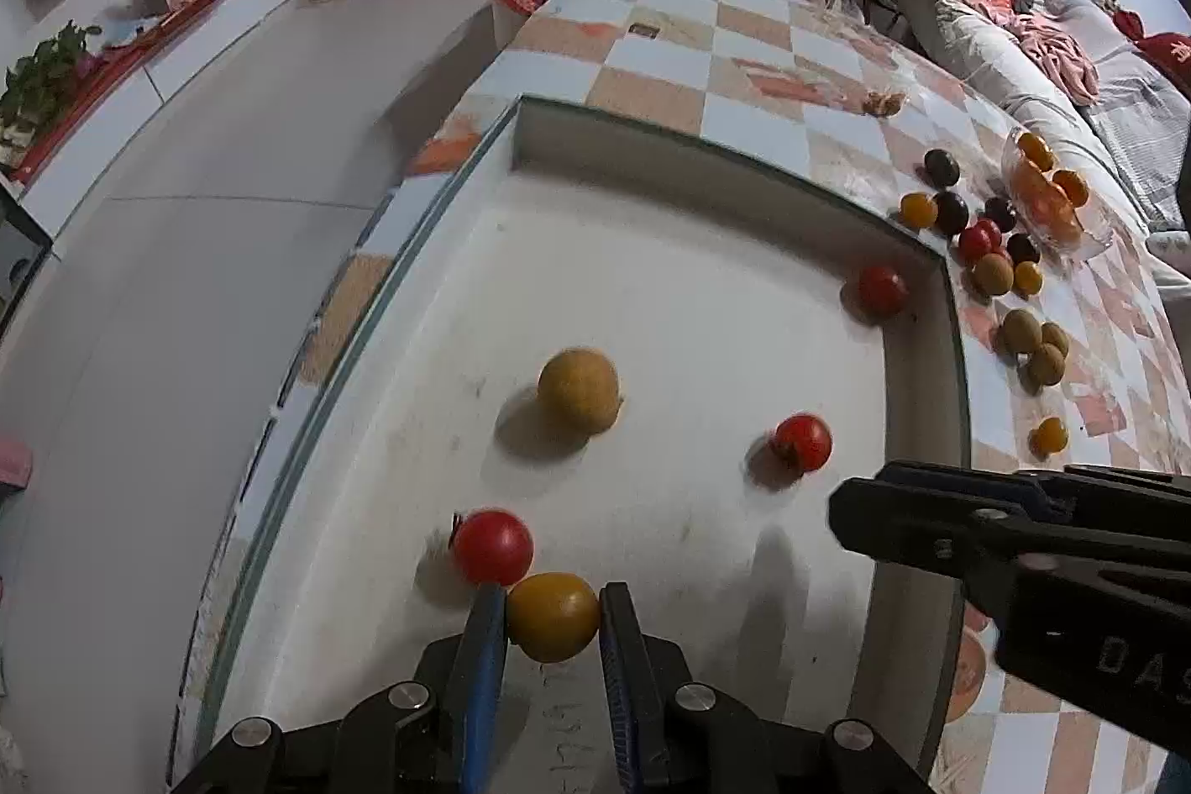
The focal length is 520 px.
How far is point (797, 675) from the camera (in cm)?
15.1
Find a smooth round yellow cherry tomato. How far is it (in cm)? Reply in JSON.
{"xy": [553, 617], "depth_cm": 11.2}
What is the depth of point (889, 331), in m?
0.199
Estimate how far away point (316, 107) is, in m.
1.007
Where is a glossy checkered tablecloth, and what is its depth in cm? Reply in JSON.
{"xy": [759, 60], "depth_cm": 27.4}
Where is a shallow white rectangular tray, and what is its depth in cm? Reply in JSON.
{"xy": [717, 169], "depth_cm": 19.4}
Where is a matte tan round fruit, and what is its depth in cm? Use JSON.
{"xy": [578, 398], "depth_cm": 15.0}
